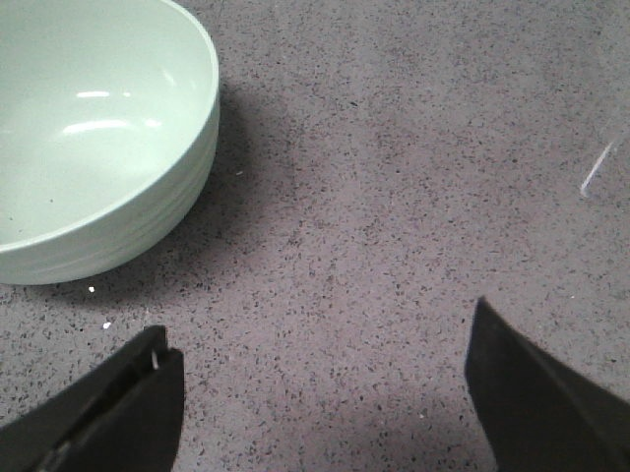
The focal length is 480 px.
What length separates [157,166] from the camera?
326 millimetres

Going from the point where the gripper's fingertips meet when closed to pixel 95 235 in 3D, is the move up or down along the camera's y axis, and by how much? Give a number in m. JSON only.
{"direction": "up", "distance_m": 0.027}

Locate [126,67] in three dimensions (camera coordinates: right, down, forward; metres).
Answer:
(-0.126, -0.107, 0.333)

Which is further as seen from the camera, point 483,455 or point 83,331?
point 83,331

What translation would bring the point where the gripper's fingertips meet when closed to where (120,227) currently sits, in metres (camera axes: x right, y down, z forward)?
(-0.088, -0.031, 0.101)

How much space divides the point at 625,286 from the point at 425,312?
0.118m

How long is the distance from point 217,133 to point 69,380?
0.506 feet

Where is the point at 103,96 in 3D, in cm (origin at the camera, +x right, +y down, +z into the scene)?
(-14.6, -9.0, 34.3)

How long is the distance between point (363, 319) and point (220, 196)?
0.127m

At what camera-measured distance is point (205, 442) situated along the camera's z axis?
0.244 meters

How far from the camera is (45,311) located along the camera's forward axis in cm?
28.4

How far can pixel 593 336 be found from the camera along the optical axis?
0.268m

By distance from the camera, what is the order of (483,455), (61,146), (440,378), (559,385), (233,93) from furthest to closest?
(233,93)
(61,146)
(440,378)
(483,455)
(559,385)

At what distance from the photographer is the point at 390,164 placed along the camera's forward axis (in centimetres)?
33.7

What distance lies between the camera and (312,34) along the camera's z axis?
41.6cm

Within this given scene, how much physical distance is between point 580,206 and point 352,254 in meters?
0.151

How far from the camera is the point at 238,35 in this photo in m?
0.417

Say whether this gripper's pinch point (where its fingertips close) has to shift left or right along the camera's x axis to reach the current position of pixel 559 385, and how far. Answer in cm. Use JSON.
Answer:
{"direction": "right", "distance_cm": 3.8}

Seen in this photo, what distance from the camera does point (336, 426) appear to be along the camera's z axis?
246mm

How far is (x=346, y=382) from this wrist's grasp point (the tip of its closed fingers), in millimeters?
151

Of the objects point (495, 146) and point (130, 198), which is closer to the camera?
point (130, 198)

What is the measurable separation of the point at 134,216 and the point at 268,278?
0.319ft

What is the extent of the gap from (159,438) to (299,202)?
22.8cm

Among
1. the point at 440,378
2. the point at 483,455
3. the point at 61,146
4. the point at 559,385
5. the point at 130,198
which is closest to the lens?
the point at 559,385

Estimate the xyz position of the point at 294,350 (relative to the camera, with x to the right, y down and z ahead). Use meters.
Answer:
(-0.009, 0.069, 0.267)

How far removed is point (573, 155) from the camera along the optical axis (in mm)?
337

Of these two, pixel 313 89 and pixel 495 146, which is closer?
pixel 495 146
